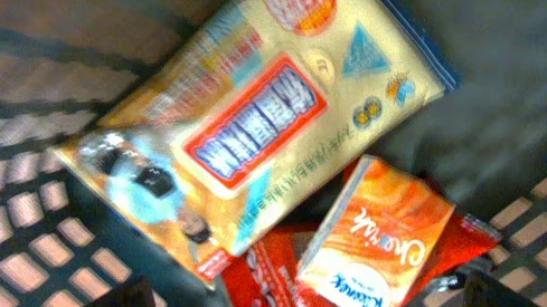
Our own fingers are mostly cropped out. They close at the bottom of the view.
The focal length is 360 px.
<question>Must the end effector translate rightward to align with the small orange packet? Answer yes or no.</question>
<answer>yes</answer>
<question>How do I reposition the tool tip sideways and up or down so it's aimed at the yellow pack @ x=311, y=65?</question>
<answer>right 0.1 cm and up 3.1 cm</answer>
